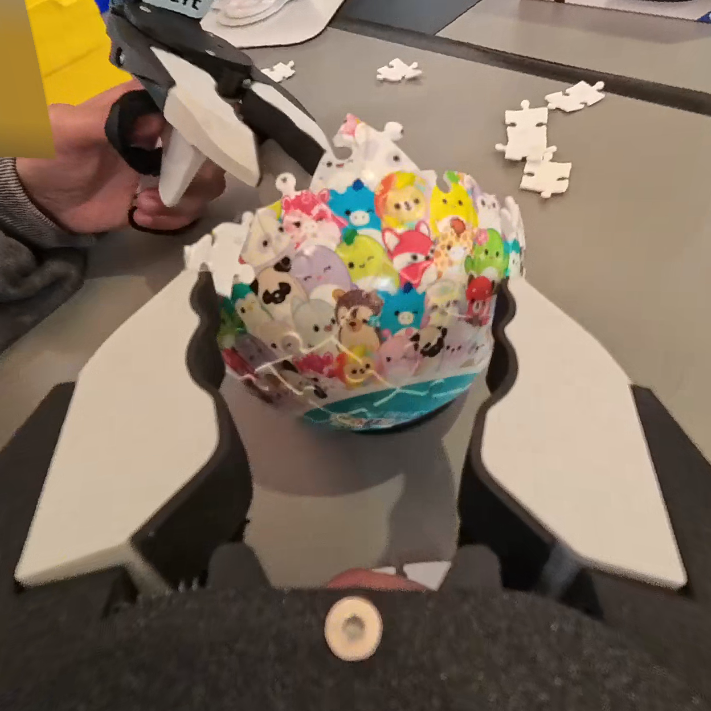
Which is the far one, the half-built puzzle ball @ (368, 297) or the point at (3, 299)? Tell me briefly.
The farther one is the point at (3, 299).
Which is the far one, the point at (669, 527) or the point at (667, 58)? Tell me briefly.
The farther one is the point at (667, 58).
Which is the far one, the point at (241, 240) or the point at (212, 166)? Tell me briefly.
The farther one is the point at (212, 166).
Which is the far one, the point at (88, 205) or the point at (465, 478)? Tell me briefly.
The farther one is the point at (88, 205).
